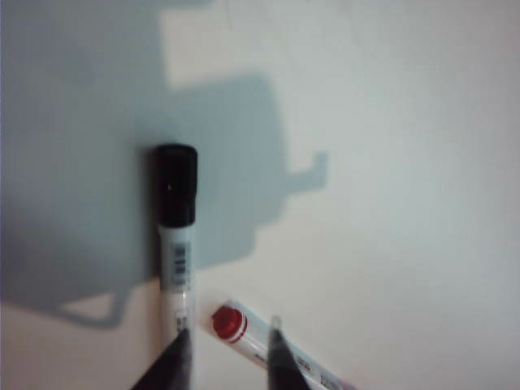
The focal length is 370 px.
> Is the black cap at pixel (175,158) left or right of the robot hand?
Left
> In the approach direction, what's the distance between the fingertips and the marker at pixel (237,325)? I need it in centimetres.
6 centimetres
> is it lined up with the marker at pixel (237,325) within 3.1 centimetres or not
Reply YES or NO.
NO
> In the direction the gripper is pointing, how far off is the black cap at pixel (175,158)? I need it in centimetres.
6 centimetres
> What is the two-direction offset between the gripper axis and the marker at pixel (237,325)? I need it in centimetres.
1 centimetre to the left and 6 centimetres down
